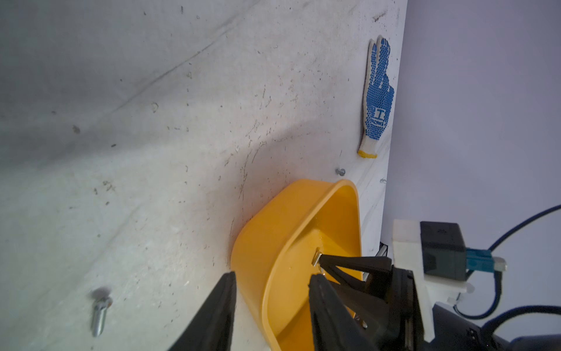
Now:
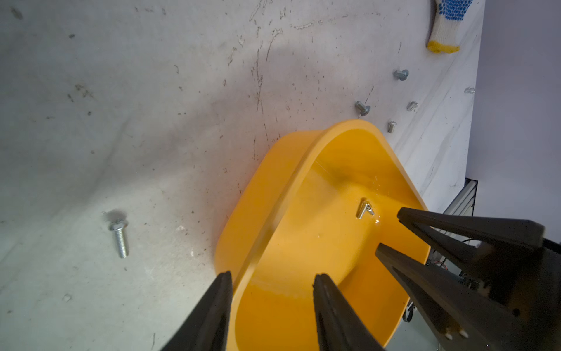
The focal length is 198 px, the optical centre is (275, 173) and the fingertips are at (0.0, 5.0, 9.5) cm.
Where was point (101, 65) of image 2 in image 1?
[129, 166]
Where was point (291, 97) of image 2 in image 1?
[265, 187]
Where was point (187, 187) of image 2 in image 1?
[170, 262]
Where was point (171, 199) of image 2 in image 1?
[154, 274]
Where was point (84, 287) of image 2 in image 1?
out of view
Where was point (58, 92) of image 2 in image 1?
[87, 187]
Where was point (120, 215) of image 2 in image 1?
[104, 292]
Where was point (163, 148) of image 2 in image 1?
[159, 229]
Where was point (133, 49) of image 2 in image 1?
[157, 155]
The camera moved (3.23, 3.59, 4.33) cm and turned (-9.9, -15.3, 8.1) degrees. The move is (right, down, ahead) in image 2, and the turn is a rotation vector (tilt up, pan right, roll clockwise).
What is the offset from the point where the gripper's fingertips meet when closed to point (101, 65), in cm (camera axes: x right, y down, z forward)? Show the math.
Match in image 1: (129, 166)
Lens distortion: small
With the camera's turn undone = (129, 166) rotated by (9.9, 15.3, -8.1) degrees = (196, 149)
Parallax in x = 196 − 101 = 95 px
Pixels from centre = 196 − 275 = -79 px
Depth = (focal length × move right − pixels from centre × move ahead) / parallax = (198 × 3.23 − (-79) × 4.33) / 95 = (639.54 − (-342.07)) / 95 = 981.61 / 95 = 10.3 cm
Right of the camera ≈ -9.1 cm
Down from the camera ≈ -5.3 cm
Offset = (right, down, depth) − fingertips = (-9.1, -5.3, 10.3) − (0.0, 5.0, 9.5) = (-9.1, -10.3, 0.8) cm
Between the fingers? no
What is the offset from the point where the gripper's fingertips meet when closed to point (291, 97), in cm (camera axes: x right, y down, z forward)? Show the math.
Match in image 1: (265, 187)
Lens distortion: small, but non-square pixels can throw off triangulation
Depth by eye ≈ 16.9 cm
Right of the camera ≈ 1.3 cm
Down from the camera ≈ -6.1 cm
Offset = (right, down, depth) − fingertips = (1.3, -6.1, 16.9) − (0.0, 5.0, 9.5) = (1.3, -11.1, 7.4) cm
Between the fingers? no
